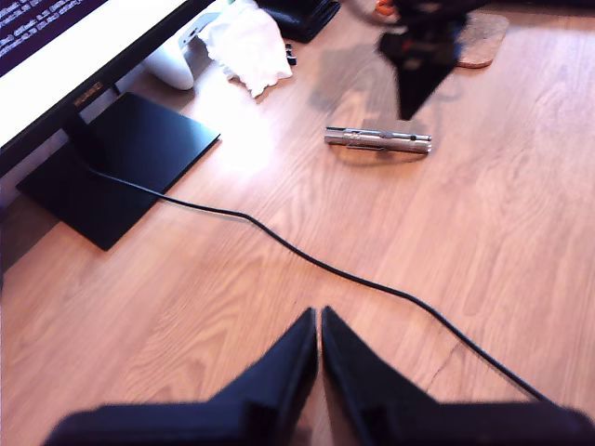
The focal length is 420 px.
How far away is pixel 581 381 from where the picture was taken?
0.948ft

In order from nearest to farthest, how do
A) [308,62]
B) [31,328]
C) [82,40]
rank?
[82,40] < [31,328] < [308,62]

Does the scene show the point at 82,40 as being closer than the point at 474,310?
No

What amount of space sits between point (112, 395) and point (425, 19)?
37.7cm

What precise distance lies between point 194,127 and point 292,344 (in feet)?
1.479

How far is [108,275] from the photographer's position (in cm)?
41.5

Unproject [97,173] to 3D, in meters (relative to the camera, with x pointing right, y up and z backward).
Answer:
(-0.245, 0.068, -0.491)

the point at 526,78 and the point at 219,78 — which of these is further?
the point at 219,78

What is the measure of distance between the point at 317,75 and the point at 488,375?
39.4cm

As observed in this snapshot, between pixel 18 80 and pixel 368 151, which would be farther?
pixel 368 151

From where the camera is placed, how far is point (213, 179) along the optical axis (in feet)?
1.516

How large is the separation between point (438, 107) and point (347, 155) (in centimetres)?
11.5

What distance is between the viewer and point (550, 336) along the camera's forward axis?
0.309 meters

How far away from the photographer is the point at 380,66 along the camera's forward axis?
515mm

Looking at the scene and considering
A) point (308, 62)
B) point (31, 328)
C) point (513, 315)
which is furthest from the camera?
point (308, 62)

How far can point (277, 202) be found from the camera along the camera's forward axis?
42.8cm

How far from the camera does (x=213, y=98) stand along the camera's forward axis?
54.3 centimetres

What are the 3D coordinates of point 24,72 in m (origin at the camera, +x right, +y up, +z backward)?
(-0.230, 0.130, -0.342)

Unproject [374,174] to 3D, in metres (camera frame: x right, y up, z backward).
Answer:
(0.067, 0.058, -0.424)

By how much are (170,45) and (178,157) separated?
0.539 feet

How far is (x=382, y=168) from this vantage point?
0.426m

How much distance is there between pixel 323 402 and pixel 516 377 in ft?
0.450

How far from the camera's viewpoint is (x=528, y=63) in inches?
18.55
